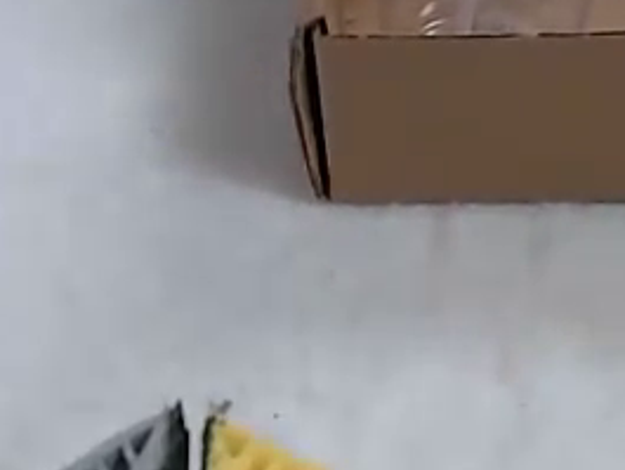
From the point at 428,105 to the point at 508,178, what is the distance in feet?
0.091

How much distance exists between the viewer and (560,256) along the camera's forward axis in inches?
8.36

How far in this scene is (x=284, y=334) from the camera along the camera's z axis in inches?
8.13

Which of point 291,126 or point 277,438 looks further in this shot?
point 291,126

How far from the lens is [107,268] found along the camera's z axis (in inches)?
8.57

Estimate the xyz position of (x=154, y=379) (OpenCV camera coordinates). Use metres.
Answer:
(-0.030, 0.028, 0.203)

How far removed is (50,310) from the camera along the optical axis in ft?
0.698

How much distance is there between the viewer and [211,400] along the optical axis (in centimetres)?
19.9

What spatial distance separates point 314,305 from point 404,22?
7.2cm

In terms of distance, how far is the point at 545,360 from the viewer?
7.86 inches

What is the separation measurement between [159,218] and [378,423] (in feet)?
0.214

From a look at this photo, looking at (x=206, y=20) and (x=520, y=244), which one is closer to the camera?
(x=520, y=244)

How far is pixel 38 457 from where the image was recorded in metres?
0.195

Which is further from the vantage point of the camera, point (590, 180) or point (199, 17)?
point (199, 17)

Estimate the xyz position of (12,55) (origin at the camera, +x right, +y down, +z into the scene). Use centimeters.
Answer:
(-7.2, -4.3, 25.4)

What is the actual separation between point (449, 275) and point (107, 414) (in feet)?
0.235

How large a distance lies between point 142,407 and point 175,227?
0.135 ft

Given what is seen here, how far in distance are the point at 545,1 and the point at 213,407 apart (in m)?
0.124

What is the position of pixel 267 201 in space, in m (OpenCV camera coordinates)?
(-0.009, -0.007, 0.224)

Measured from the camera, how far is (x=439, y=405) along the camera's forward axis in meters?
0.196

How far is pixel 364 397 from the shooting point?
0.649 feet
